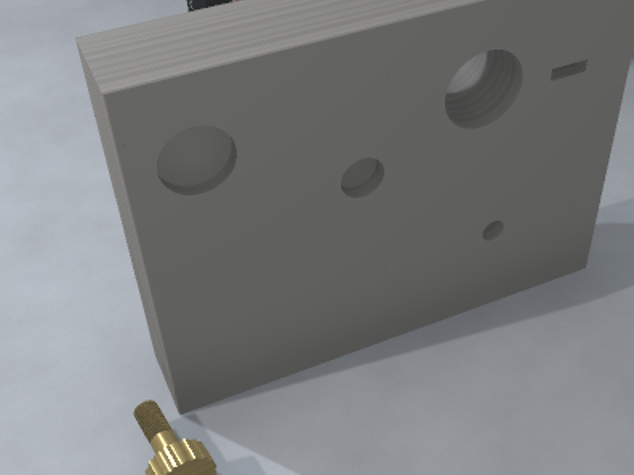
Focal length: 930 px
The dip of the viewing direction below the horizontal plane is 42 degrees.
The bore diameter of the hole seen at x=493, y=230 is 0.010 metres.
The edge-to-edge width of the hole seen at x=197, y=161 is 0.027 metres.
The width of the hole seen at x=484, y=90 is 0.032 metres.
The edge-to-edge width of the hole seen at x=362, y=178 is 0.017 metres.
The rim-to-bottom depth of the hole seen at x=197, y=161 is 0.005 metres.
